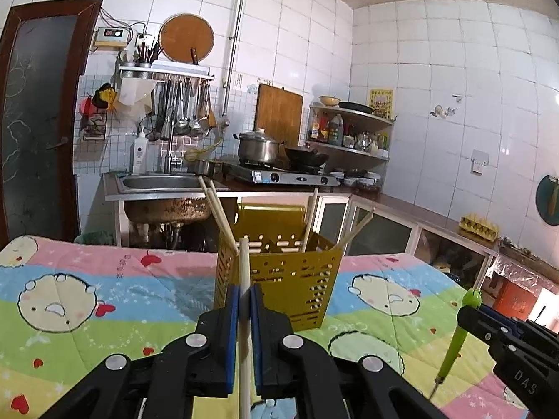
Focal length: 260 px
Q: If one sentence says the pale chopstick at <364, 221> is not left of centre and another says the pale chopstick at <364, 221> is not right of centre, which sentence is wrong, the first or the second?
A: The second.
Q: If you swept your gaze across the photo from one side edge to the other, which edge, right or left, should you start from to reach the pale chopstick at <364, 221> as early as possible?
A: Right.
